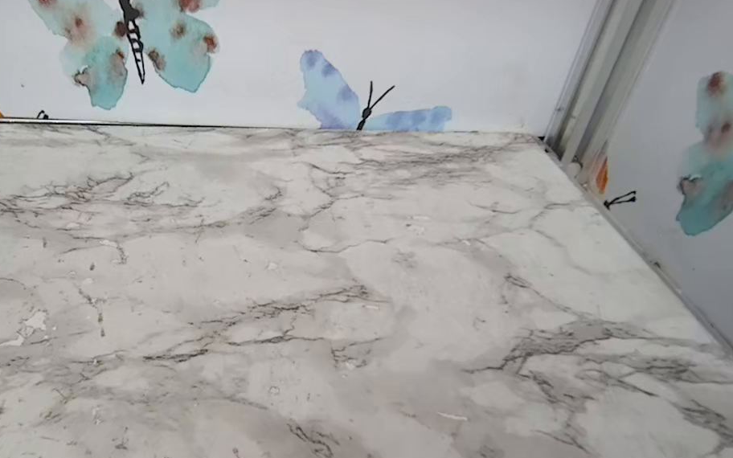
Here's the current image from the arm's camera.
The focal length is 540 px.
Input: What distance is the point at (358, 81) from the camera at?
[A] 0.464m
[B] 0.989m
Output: [A]
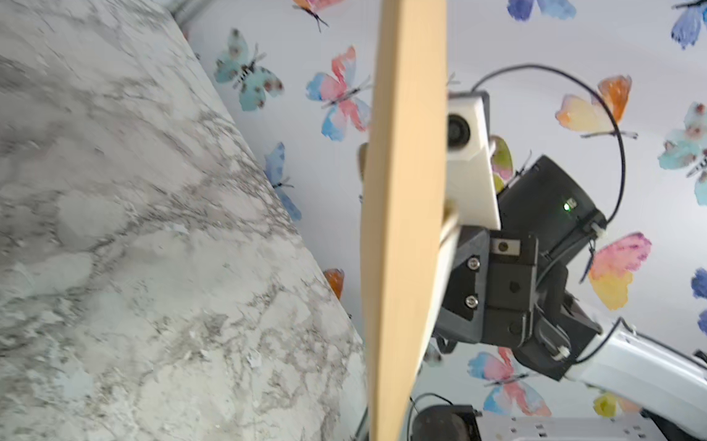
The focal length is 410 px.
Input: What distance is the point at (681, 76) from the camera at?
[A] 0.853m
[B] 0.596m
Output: [B]
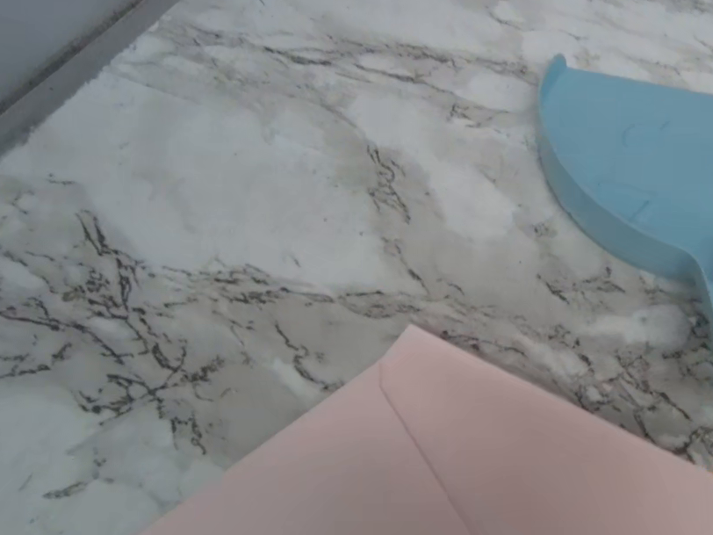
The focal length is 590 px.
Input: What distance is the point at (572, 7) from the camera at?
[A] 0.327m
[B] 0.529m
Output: [A]
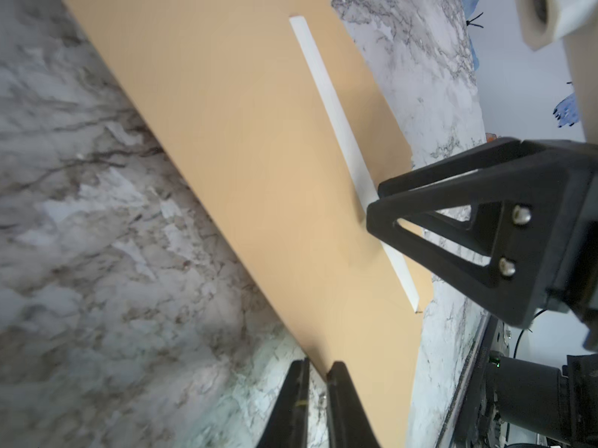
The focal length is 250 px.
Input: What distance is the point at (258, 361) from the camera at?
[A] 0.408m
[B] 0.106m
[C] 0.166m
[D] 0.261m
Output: [B]
